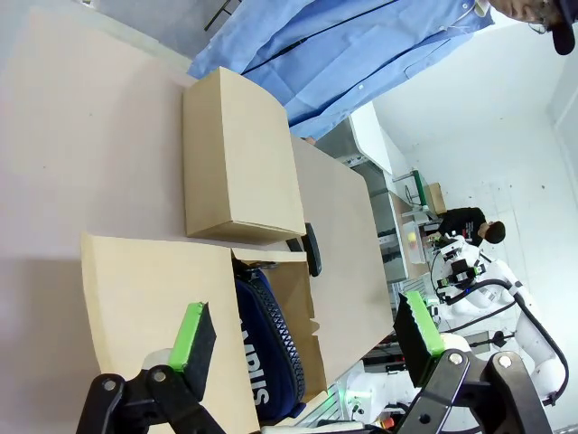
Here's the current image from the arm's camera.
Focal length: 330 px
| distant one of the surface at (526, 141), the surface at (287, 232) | the surface at (526, 141) |
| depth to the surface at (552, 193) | 251.1 cm |
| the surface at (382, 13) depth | 57.1 cm |
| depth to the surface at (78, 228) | 30.4 cm |
